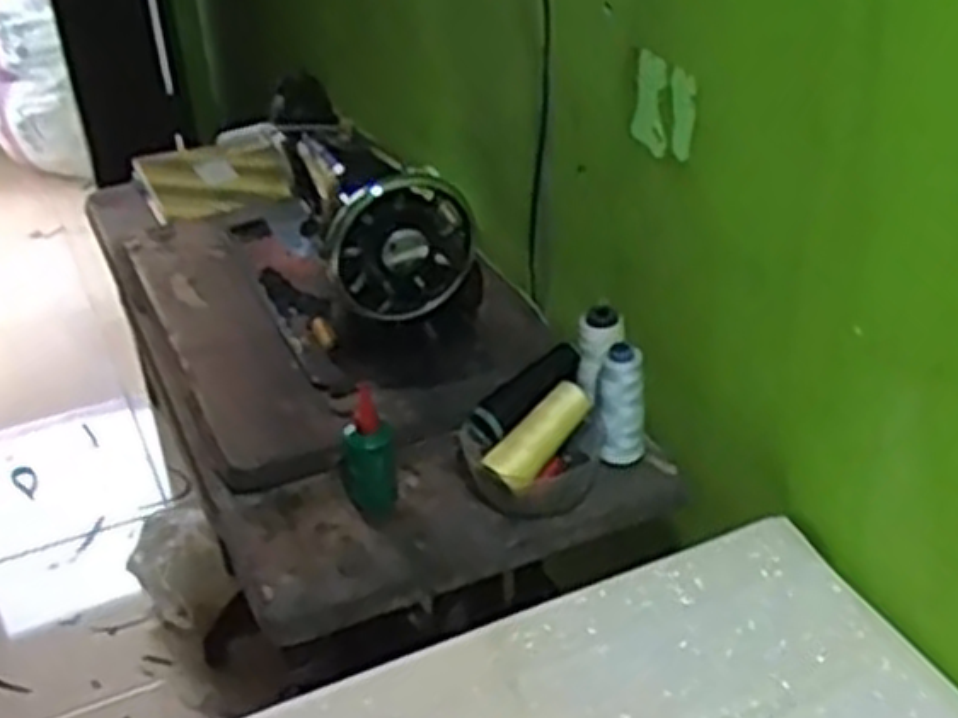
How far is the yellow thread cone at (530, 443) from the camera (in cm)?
104.4
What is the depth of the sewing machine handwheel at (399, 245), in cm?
108.2
